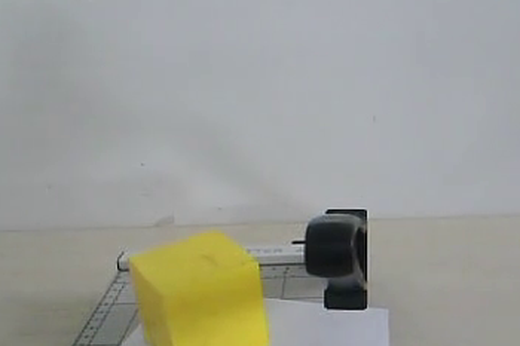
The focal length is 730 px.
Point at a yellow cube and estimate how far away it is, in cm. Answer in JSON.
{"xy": [196, 285], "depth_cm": 42.0}
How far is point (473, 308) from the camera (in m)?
0.554
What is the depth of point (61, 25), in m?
0.663
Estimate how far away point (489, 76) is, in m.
0.644
